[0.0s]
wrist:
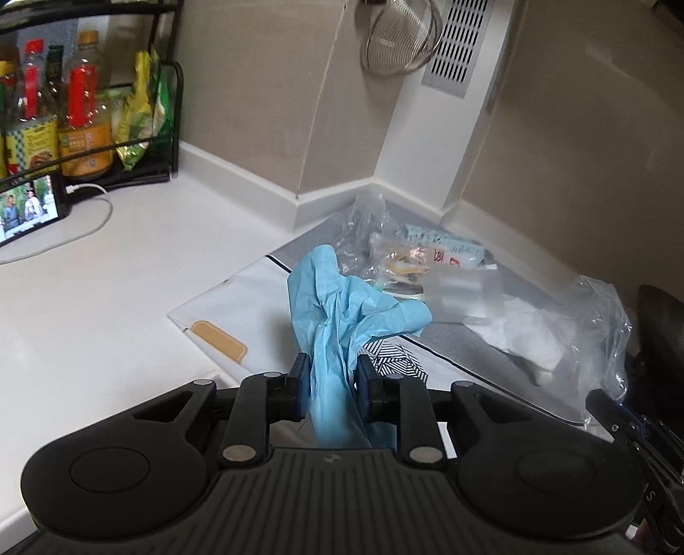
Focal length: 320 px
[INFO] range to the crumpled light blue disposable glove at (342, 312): 0.169 m
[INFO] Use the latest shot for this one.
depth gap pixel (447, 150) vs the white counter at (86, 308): 0.238 m
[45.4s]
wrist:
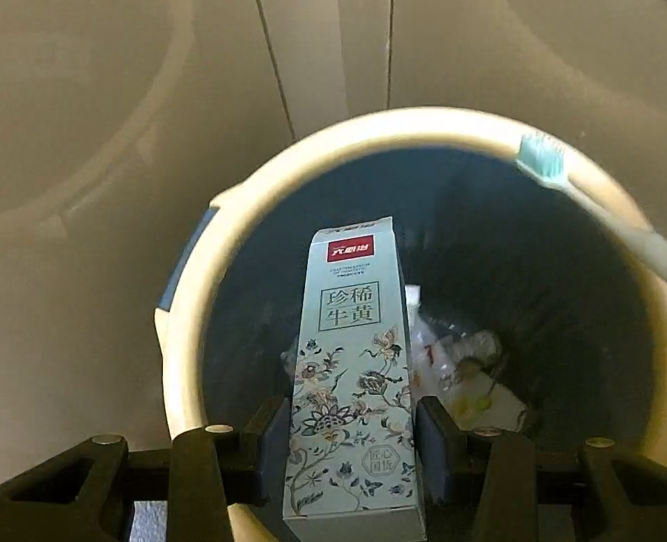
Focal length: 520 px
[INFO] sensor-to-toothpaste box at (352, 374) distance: 0.165 m
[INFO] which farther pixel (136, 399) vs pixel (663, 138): Pixel (136, 399)
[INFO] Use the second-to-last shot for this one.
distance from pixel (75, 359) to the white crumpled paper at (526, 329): 0.505 m
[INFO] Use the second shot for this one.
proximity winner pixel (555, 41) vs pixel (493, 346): Pixel (555, 41)
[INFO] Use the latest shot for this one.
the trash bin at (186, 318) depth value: 0.269 m
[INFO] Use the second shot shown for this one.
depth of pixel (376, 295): 0.192 m
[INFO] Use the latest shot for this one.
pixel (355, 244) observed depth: 0.220 m
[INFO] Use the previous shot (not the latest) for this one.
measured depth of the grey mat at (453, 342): 0.350 m
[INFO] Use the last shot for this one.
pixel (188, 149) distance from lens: 0.295 m
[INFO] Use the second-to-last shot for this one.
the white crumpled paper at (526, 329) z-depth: 0.359 m
